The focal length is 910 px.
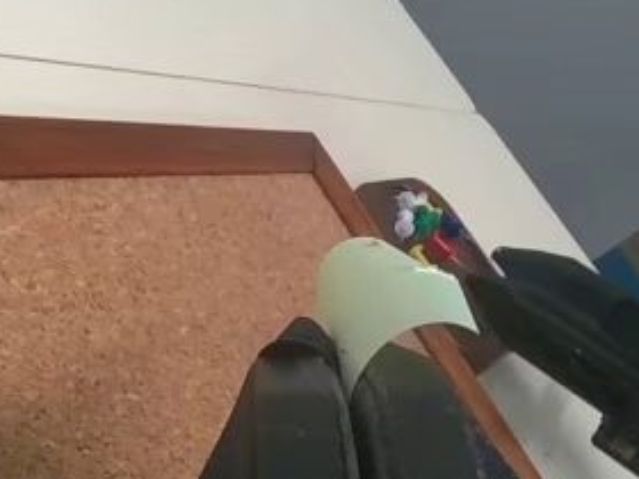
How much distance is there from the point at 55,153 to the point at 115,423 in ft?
0.246

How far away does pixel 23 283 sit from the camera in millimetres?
188

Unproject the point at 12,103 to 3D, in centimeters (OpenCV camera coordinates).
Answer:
(-8.5, -3.8, 24.6)

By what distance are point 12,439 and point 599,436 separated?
219mm

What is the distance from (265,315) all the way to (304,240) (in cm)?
5.1

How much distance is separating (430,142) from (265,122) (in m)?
0.174

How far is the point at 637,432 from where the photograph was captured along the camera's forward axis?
30.1 cm

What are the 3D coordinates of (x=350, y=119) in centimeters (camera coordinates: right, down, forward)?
(1.4, -5.7, 43.8)

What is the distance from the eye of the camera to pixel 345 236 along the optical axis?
12.62 inches

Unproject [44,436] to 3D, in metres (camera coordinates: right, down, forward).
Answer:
(-0.053, 0.038, 0.167)

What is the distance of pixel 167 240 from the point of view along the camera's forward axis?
0.237m

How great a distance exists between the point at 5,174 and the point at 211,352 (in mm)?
65

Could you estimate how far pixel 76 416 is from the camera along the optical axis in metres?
0.177

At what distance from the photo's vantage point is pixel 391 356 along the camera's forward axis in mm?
85

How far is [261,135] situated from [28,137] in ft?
0.357

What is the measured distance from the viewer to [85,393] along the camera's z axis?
18.2 centimetres

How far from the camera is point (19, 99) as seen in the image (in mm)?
248

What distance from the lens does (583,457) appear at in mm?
396
